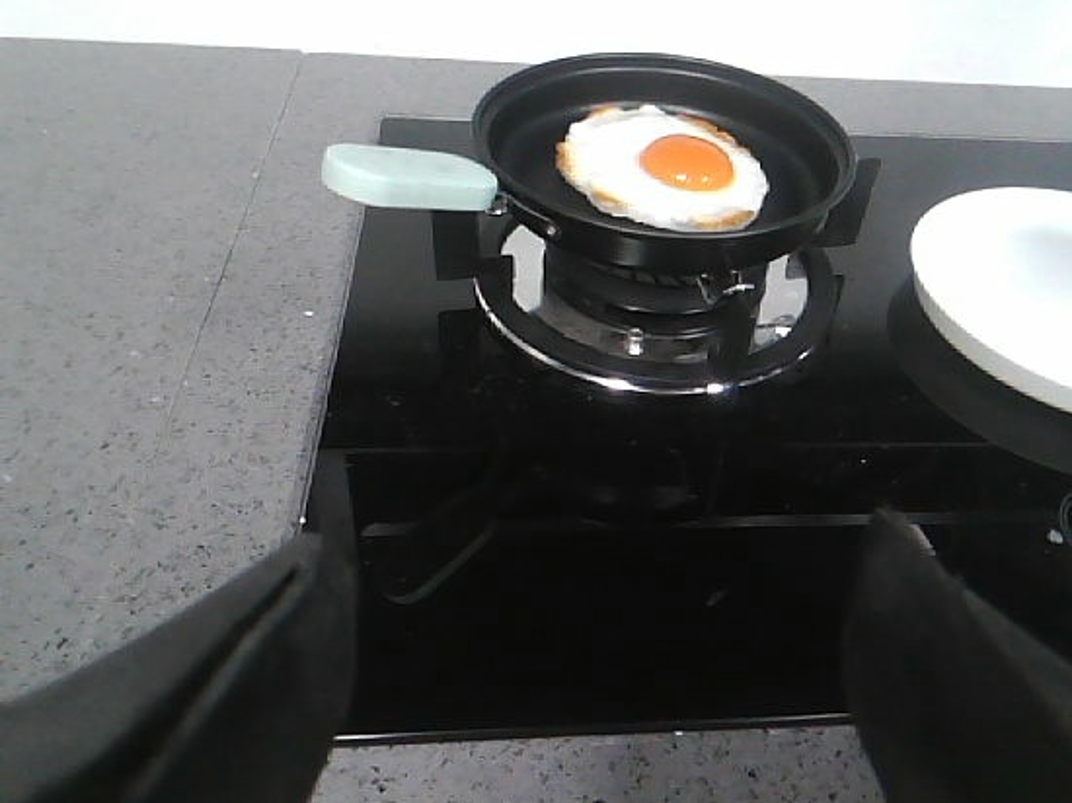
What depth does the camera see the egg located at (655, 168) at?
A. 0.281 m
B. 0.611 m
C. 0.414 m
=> C
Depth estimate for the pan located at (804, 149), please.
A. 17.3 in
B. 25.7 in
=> A
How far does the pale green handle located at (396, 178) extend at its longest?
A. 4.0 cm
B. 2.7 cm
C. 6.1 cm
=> C
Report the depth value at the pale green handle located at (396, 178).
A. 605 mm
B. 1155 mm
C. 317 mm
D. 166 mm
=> C
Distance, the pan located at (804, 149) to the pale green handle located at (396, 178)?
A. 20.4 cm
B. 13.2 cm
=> A
